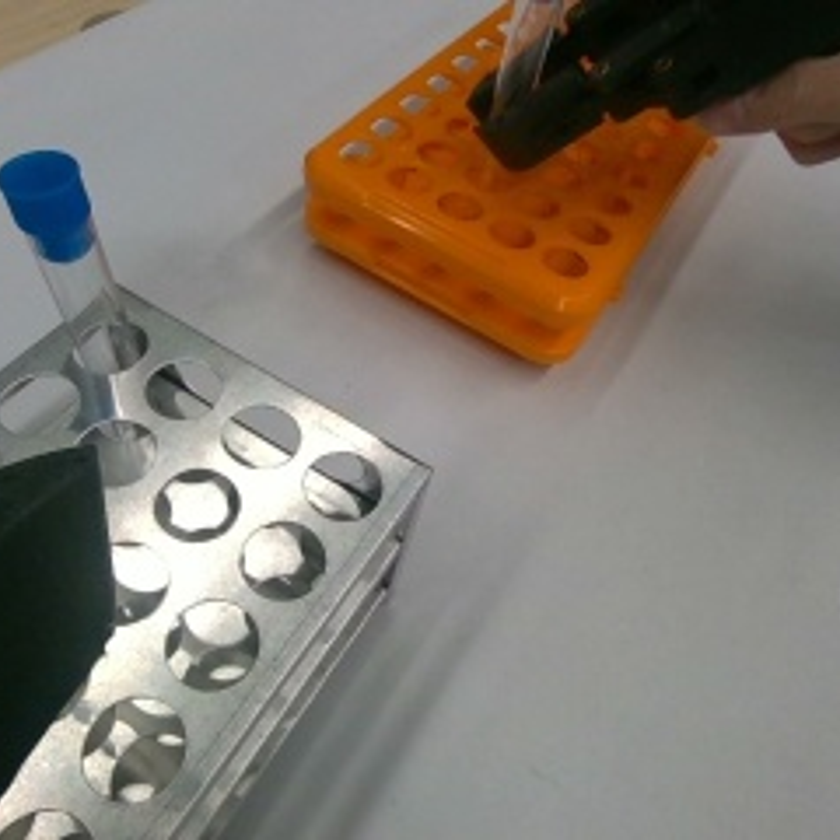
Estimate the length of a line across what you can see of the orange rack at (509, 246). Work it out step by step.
Actual size ≈ 12.5 cm
Opposite edges: (374, 101), (633, 261)
Size in pixels = √((633 - 374)² + (261 - 101)²) = 304 px
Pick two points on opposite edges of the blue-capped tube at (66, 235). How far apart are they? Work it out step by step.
Actual size ≈ 5.4 cm
Opposite edges: (29, 154), (125, 364)
Size in pixels = √((125 - 29)² + (364 - 154)²) = 231 px
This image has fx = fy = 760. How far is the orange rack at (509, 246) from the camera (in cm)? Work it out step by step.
Depth = focal length · actual size / size in pixels = 760 · 12.5 / 304 = 31.2 cm
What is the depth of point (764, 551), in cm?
27.5
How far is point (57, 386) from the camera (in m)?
0.19
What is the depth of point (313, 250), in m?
0.33
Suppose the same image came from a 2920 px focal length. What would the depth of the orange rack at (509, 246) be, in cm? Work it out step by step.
Depth = focal length · actual size / size in pixels = 2920 · 12.5 / 304 = 120.1 cm
